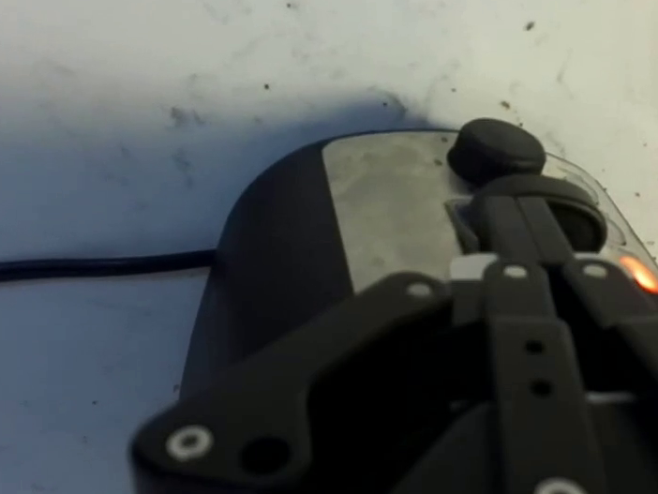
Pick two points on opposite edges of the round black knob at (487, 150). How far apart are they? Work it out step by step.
Physical span ≈ 2.9 cm
Opposite edges: (447, 160), (538, 139)
Apparent span = √((538 - 447)² + (160 - 139)²) = 93 px
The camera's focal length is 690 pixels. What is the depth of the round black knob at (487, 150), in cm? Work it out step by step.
Distance = focal length · physical span / apparent span = 690 · 2.9 / 93 = 21.5 cm
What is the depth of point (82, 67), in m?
0.21
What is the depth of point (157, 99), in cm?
21.8
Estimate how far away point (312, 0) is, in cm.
20.9
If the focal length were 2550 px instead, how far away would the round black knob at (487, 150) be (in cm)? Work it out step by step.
Distance = focal length · physical span / apparent span = 2550 · 2.9 / 93 = 79.5 cm
